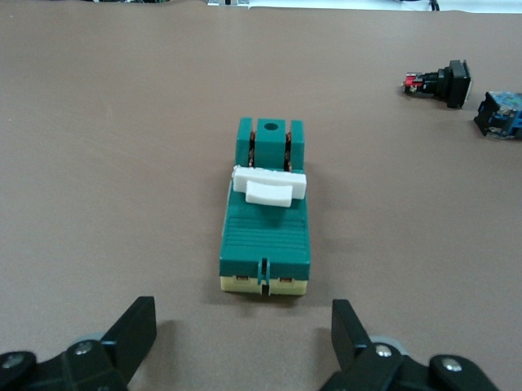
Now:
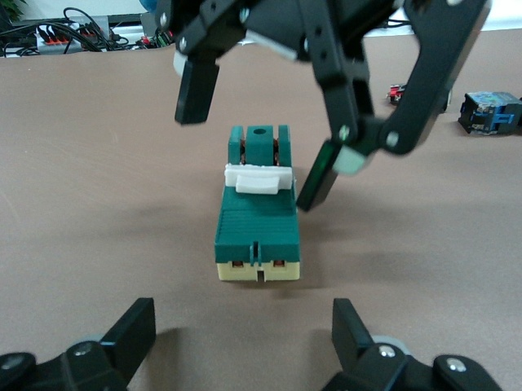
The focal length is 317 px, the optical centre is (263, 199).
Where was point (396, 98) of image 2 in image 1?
[412, 89]
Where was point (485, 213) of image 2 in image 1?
[498, 231]
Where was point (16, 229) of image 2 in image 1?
[2, 214]
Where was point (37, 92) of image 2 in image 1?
[22, 46]
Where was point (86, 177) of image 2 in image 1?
[78, 157]
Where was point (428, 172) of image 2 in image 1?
[441, 178]
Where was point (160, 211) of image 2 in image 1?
[158, 203]
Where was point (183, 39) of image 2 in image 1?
moved
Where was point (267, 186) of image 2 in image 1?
[280, 198]
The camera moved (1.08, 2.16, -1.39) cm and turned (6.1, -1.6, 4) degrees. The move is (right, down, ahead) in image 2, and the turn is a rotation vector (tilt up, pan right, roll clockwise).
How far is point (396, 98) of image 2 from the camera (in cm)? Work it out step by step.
Same point in image 1: (412, 89)
Lens distortion: small
With the camera's turn undone = (412, 89) rotated by (-6.1, 1.6, -4) degrees = (411, 114)
Shift in y = 114 - 98 = 16 px
Pixels from centre = 114 - 199 = -85 px
Depth = (focal length · move down - pixels from centre · move ahead) / shift = (317 · 2.16 - (-85) · (-1.39)) / 16 = (684.72 - 118.15) / 16 = 566.57 / 16 = 35.4 cm
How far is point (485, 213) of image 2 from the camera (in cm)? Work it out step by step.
Same point in image 1: (498, 231)
Lens distortion: small
With the camera's turn undone = (498, 231) rotated by (-6.1, 1.6, -4) degrees = (518, 249)
Shift in y = 249 - 213 = 36 px
Pixels from centre = 249 - 199 = 50 px
Depth = (focal length · move down - pixels from centre · move ahead) / shift = (317 · 2.16 - 50 · (-1.39)) / 36 = (684.72 - (-69.5)) / 36 = 754.22 / 36 = 21.0 cm
